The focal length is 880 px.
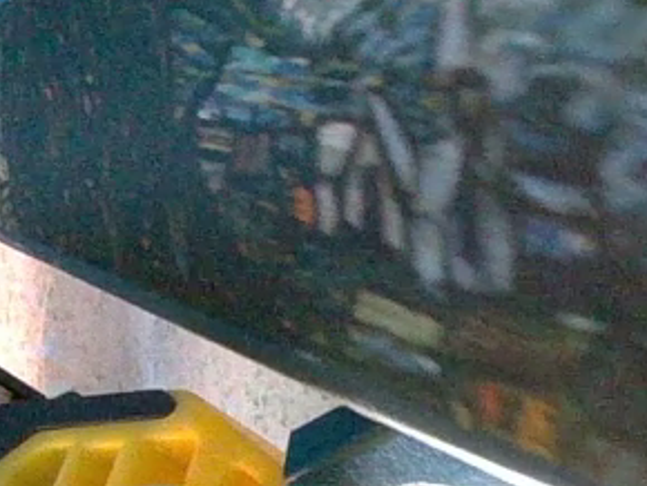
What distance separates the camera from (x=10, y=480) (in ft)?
0.48

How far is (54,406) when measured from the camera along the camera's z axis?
0.514 feet

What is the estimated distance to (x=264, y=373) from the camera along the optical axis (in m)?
0.22

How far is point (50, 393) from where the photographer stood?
346 mm

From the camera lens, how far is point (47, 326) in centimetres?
33.7

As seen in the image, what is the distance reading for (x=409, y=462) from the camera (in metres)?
0.09

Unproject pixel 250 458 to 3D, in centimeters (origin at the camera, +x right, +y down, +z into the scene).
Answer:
(-1.0, 3.1, 13.1)

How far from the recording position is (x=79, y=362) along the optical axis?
31.7cm

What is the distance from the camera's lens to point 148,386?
0.901ft

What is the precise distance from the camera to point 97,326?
0.984ft
